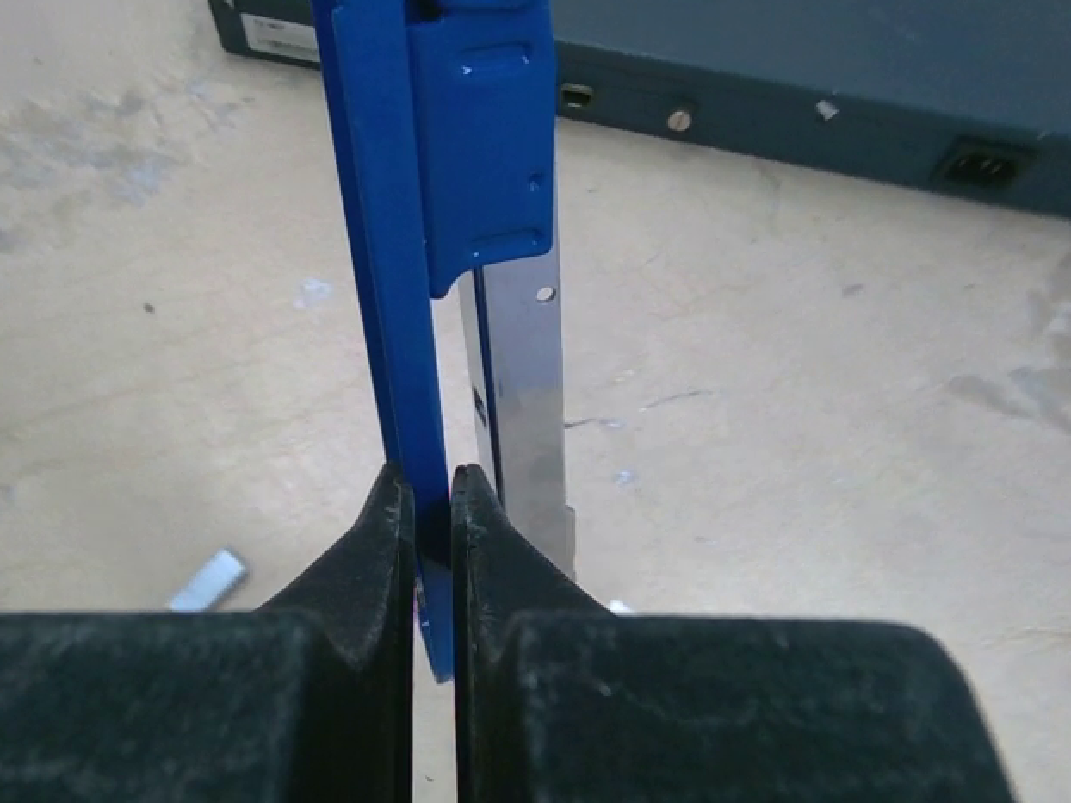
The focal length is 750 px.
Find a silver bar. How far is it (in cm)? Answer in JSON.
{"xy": [508, 290], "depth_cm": 11.7}
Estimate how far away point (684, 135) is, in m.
0.355
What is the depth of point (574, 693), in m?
0.032
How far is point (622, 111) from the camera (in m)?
0.352
